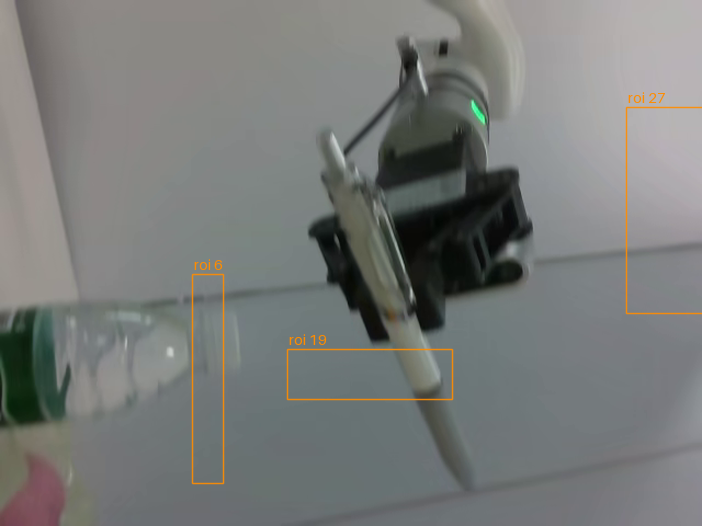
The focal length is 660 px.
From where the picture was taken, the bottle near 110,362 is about 0.331 metres away.
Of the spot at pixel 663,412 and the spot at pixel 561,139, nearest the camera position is the spot at pixel 663,412.
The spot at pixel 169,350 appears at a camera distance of 0.347 metres.
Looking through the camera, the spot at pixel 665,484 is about 0.624 metres away.
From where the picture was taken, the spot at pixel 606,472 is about 0.637 metres away.
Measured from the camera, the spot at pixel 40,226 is 0.696 metres away.
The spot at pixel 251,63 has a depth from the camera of 0.789 metres.
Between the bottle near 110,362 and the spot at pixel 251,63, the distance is 0.541 metres.
